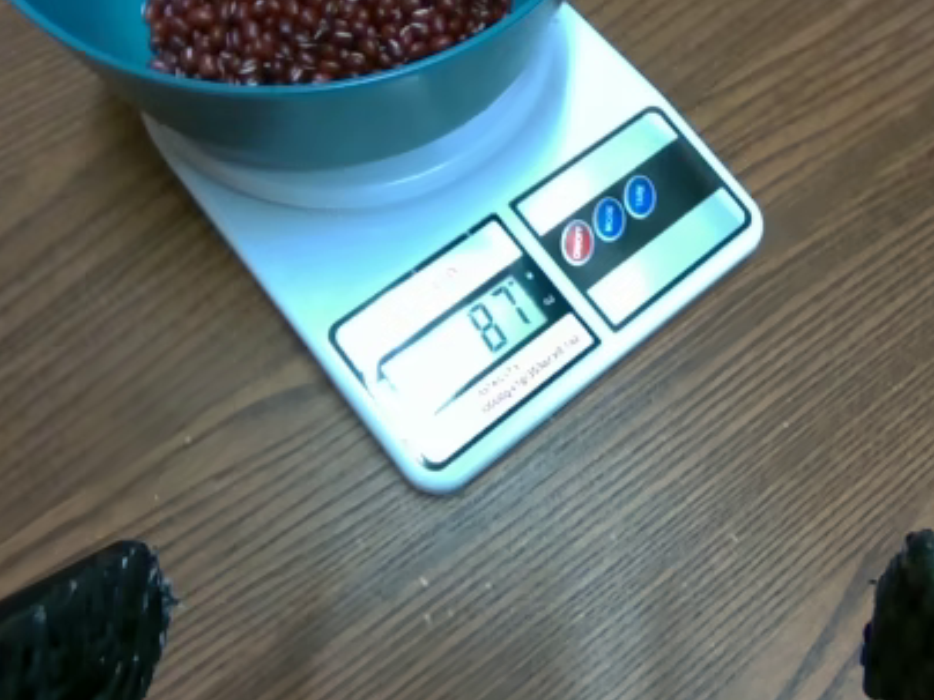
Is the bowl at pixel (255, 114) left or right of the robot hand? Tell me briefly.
My answer: left.

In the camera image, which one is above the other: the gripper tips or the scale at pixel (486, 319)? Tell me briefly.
The scale at pixel (486, 319) appears above the gripper tips in the camera image.

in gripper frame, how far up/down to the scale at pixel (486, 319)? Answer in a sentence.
It's 32 mm down in the gripper's frame.

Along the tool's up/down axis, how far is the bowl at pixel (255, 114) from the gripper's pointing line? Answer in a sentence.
You need 39 mm up.

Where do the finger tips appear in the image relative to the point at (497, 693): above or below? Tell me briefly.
In the image, the finger tips are above the point at (497, 693).

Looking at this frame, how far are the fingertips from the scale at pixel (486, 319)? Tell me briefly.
About 148 mm straight-line.

